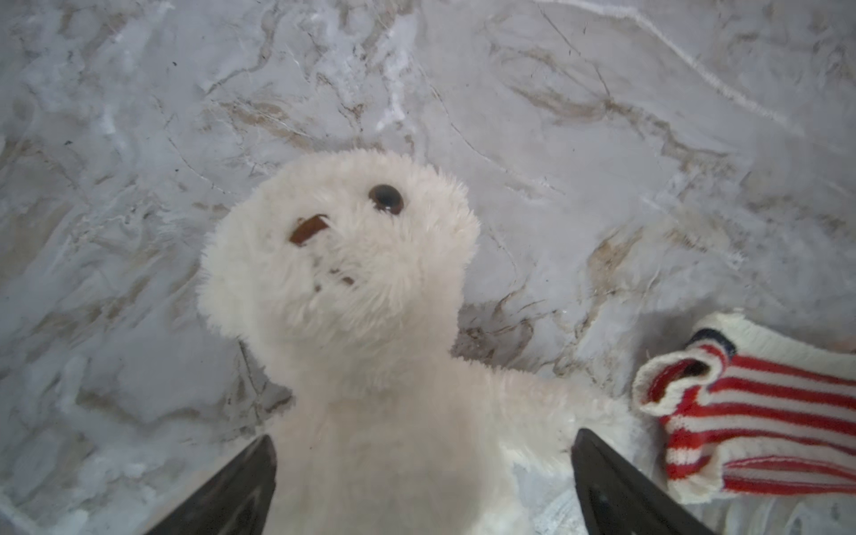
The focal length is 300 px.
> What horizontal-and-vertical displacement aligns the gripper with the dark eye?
Left: 0.013 m, up: 0.059 m
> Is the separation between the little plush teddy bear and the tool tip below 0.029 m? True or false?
False
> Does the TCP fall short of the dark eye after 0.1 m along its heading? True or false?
False
